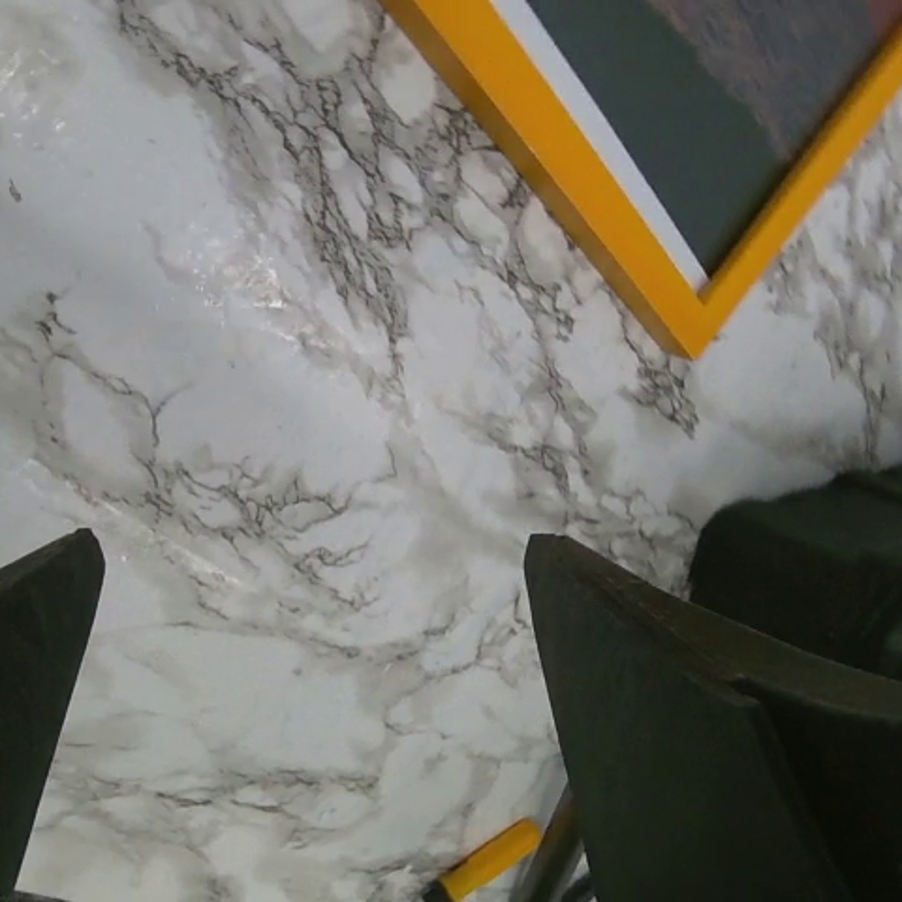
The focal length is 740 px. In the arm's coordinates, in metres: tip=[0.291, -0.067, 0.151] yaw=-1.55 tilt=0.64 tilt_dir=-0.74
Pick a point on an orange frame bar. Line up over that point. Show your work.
Orange frame bar: pixel (463, 36)
Spot straight below the gripper: (151, 370)
Gap right in the picture ≈ 0.111 m
Gap up in the picture ≈ 0.106 m
Picture right, in the arm's axes = (cos(yaw), sin(yaw)) = (cos(-1.55), sin(-1.55)) = (0.021, -1.000)
Picture up, in the arm's axes = (-sin(yaw), cos(yaw)) = (1.000, 0.021)
Move = gap right × picture right + gap up × picture up = 0.111 × (0.021, -1.000) + 0.106 × (1.000, 0.021) = (0.108, -0.109) m
New position = tip + move = (0.291, -0.067) + (0.108, -0.109) = (0.399, -0.176) m
Distance to move = √(0.108² + (-0.109)²) = 0.153 m
Lined up before moving (within 0.02 m)? 0.153 ≥ 0.02, so no
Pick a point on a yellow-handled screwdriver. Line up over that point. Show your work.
Yellow-handled screwdriver: pixel (517, 840)
Spot straight below the gripper: (151, 370)
Gap right in the picture ≈ 0.195 m
Gap up in the picture ≈ -0.346 m
Picture right, in the arm's axes = (cos(yaw), sin(yaw)) = (cos(-1.55), sin(-1.55)) = (0.021, -1.000)
Picture up, in the arm's axes = (-sin(yaw), cos(yaw)) = (1.000, 0.021)
Move = gap right × picture right + gap up × picture up = 0.195 × (0.021, -1.000) + (-0.346) × (1.000, 0.021) = (-0.342, -0.202) m
New position = tip + move = (0.291, -0.067) + (-0.342, -0.202) = (-0.051, -0.269) m
Distance to move = √((-0.342)² + (-0.202)²) = 0.397 m
Lined up before moving (within 0.02 m)? 0.397 ≥ 0.02, so no
